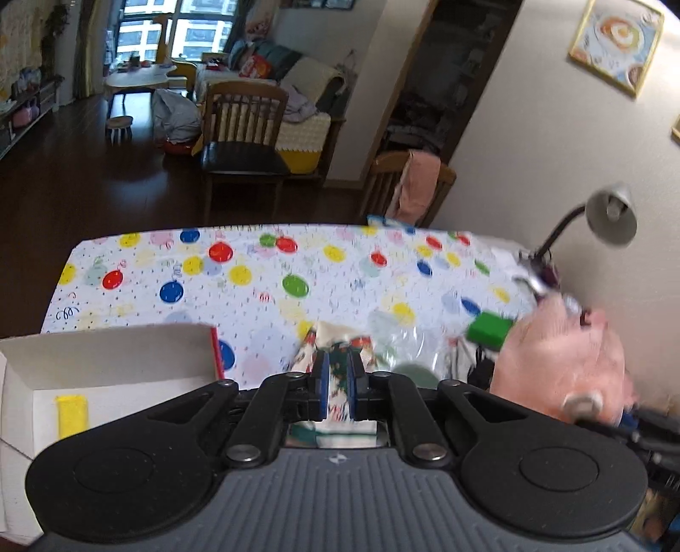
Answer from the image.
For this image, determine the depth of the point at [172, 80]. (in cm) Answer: That's 289 cm.
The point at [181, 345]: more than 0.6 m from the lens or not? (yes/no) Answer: no
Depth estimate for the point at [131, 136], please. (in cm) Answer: It's 216 cm away.
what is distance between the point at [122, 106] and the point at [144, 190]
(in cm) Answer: The distance is about 187 cm.
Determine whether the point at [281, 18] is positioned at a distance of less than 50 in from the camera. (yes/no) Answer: no
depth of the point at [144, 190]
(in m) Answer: 1.68 m or so.
